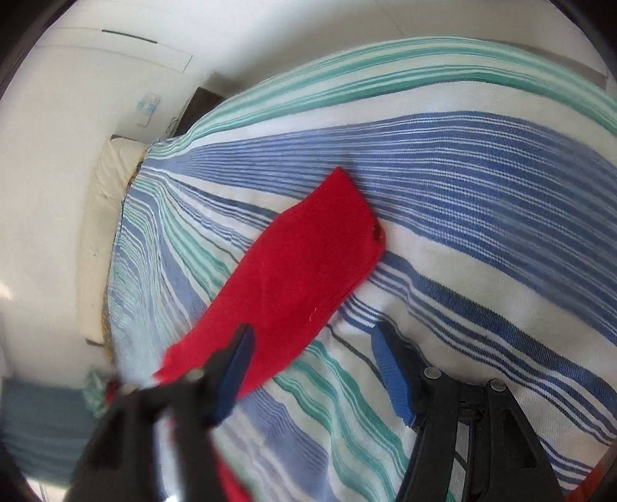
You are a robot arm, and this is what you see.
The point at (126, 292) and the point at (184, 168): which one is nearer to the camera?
the point at (184, 168)
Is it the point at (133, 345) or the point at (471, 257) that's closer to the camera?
the point at (471, 257)
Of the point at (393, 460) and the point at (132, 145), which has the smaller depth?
the point at (393, 460)
